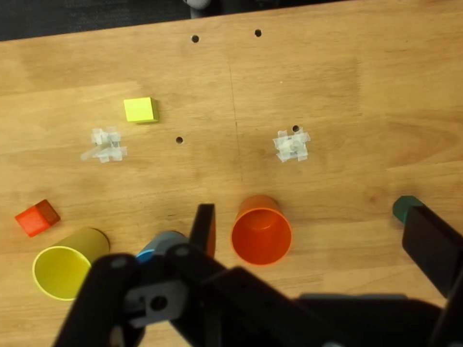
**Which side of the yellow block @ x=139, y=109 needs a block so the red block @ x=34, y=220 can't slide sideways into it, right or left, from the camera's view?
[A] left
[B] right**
[A]

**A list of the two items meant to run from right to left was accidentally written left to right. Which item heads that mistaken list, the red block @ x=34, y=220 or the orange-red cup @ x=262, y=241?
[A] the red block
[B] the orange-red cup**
[A]

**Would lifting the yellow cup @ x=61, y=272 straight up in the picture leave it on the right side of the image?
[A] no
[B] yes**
[A]

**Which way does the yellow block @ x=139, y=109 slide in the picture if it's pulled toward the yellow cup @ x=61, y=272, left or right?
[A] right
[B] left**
[B]

